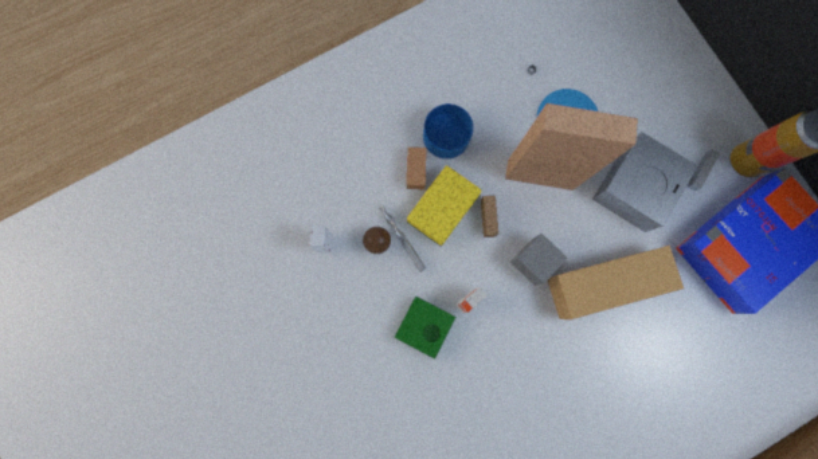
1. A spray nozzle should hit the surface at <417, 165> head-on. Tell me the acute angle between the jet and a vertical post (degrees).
0
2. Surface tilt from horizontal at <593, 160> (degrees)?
90
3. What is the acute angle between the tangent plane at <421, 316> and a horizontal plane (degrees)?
0
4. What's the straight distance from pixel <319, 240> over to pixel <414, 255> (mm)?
139
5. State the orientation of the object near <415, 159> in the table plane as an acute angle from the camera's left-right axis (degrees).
88
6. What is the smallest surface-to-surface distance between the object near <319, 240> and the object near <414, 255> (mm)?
76
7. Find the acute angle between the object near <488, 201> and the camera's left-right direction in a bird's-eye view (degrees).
87
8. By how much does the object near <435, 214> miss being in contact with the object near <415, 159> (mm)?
6
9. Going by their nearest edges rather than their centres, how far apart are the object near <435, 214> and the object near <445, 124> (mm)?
18
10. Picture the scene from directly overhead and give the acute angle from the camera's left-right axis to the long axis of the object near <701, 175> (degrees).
58
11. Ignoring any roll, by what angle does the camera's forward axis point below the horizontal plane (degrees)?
80
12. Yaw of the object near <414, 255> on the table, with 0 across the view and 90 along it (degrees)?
57
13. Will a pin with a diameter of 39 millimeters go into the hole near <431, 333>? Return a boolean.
False
